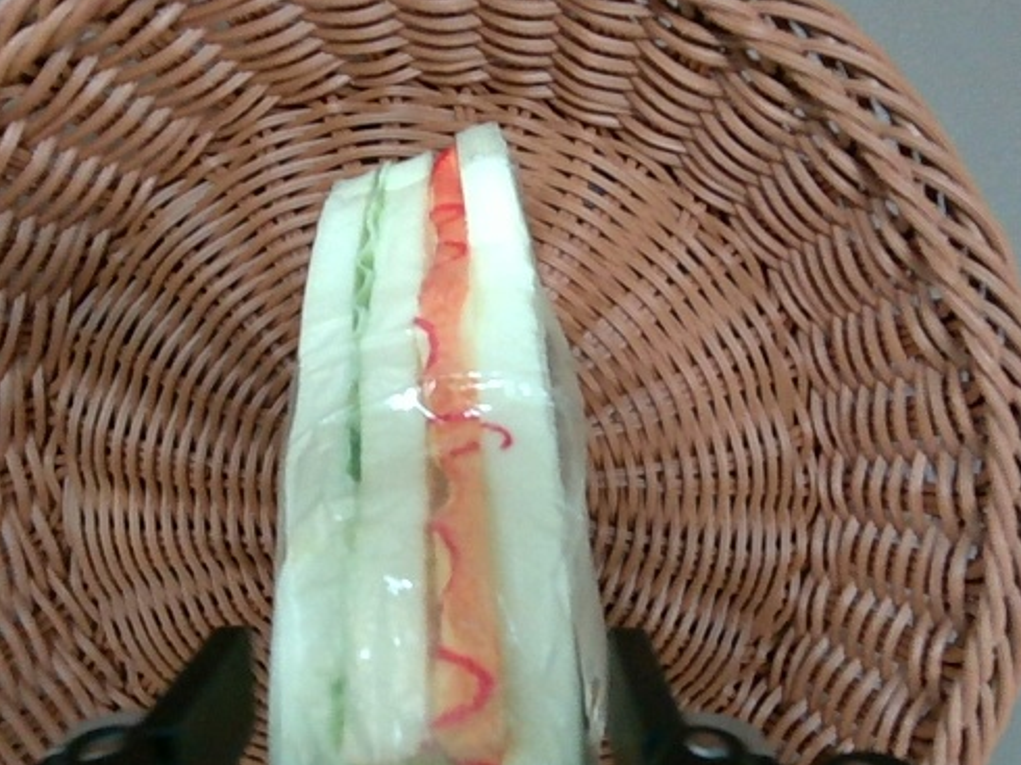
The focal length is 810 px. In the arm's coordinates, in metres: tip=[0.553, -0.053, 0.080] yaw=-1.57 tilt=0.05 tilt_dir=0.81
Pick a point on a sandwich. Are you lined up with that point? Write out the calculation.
Sandwich: pixel (432, 492)
Spot straight below the gripper: (435, 657)
Gap right in the picture ~ 0.003 m
Gap up in the picture ~ 0.041 m
Picture right, in the arm's axes = (cos(yaw), sin(yaw)) = (cos(-1.57), sin(-1.57)) = (0.001, -1.000)
Picture up, in the arm's axes = (-sin(yaw), cos(yaw)) = (1.000, 0.001)
Move = gap right * picture right + gap up * picture up = 0.003 * (0.001, -1.000) + 0.041 * (1.000, 0.001) = (0.041, -0.003) m
New position = tip + move = (0.553, -0.053) + (0.041, -0.003) = (0.594, -0.056) m
Distance to move = sqrt(0.041**2 + (-0.003)**2) = 0.041 m
Lined up (within 0.02 m)? 0.041 >= 0.02, so no
